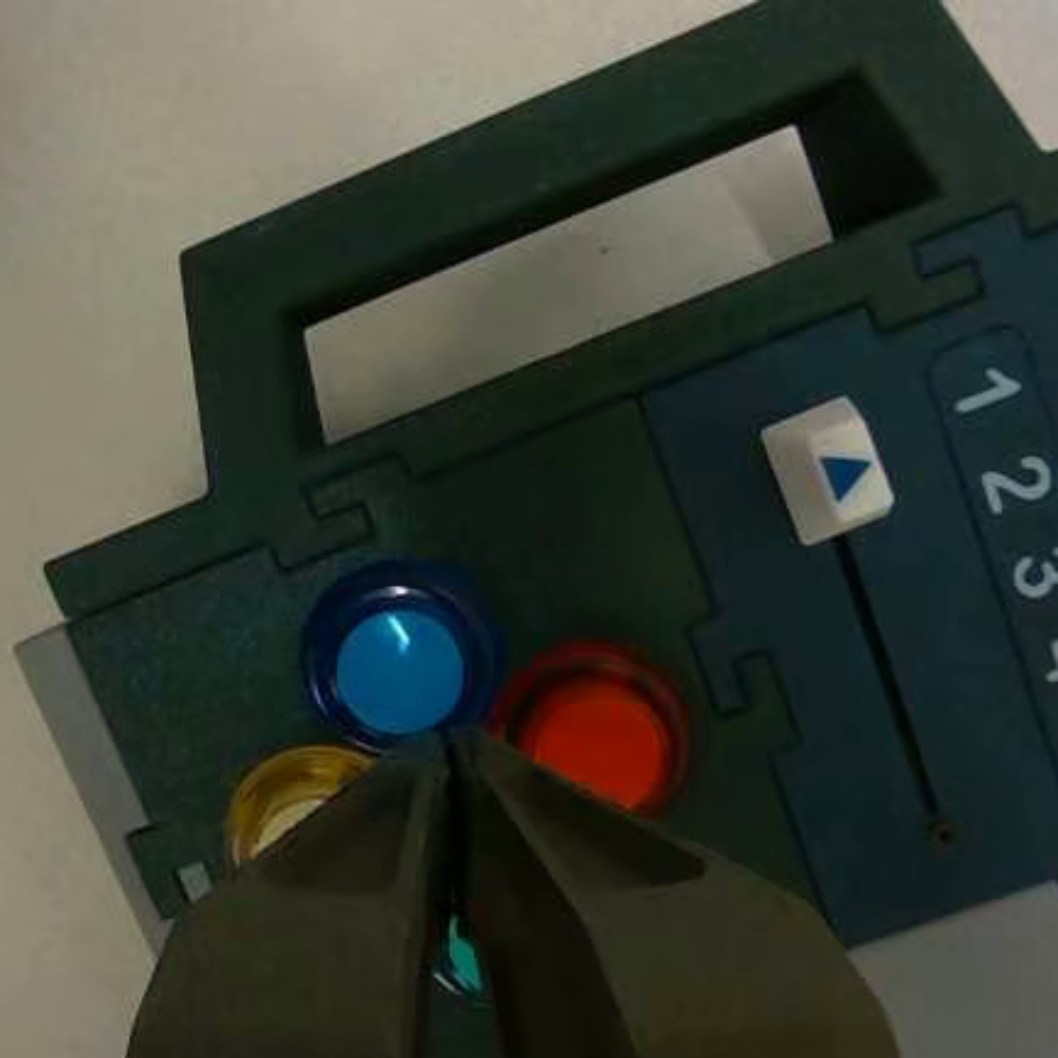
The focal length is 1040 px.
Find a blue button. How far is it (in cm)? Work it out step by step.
Pixel: (399, 682)
Endpoints: (335, 673), (465, 673)
Span in the image = 465 - 335 = 130 px
Actual span ≈ 2.0 cm
Depth = focal length * actual span / span in the image = 1040 * 2.0 / 130 = 16.0 cm
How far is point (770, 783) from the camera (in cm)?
17.0
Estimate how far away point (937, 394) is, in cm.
15.9
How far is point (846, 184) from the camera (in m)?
0.179
